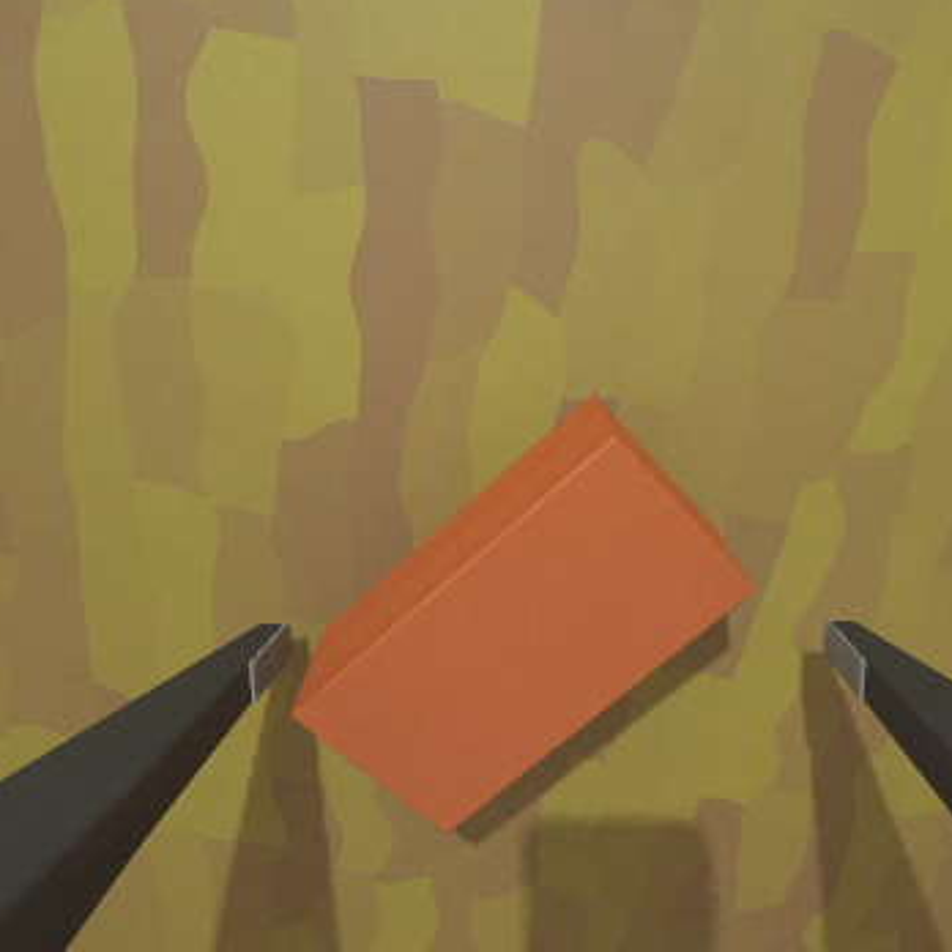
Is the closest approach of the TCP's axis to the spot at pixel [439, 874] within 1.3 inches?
no
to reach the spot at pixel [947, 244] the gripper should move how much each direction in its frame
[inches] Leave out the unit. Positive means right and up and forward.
2.9, 3.0, 0.3
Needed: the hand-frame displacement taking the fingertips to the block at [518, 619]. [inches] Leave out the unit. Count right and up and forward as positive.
-0.3, 0.5, -0.7
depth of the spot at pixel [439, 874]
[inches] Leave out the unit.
7.2
